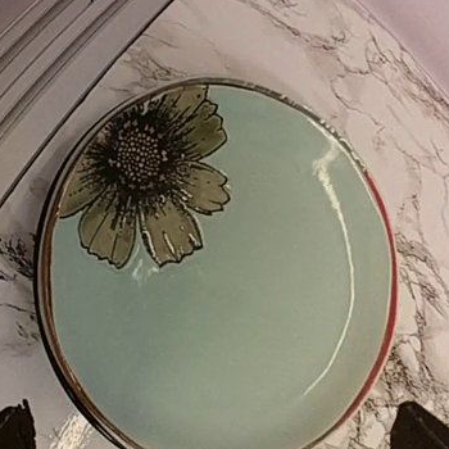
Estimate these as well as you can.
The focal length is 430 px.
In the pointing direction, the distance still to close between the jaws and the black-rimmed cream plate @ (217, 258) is 4.8 inches.
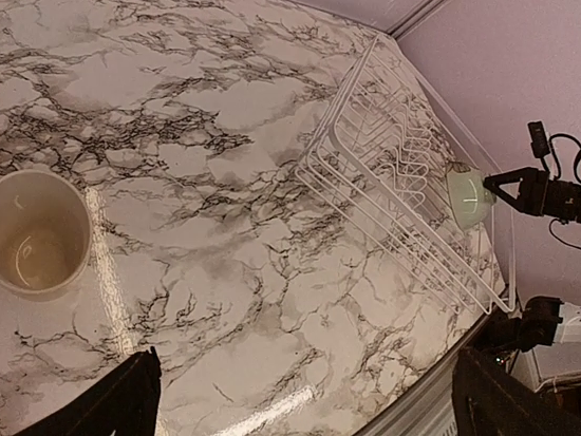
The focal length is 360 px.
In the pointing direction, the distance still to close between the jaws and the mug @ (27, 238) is 5.3 inches.
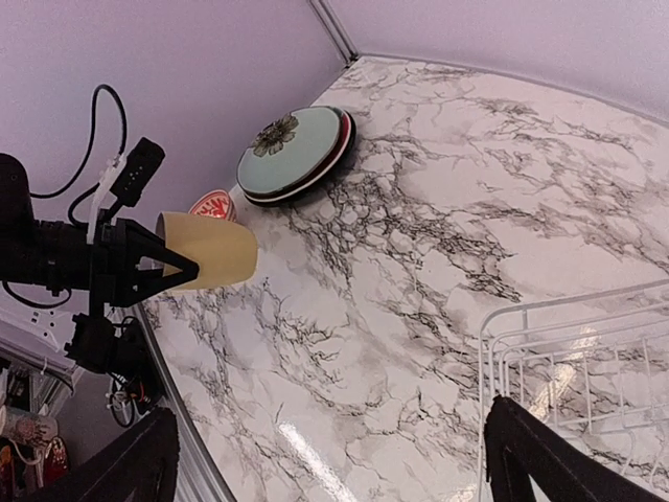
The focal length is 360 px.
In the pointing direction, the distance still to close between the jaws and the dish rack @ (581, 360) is 5.1 inches.
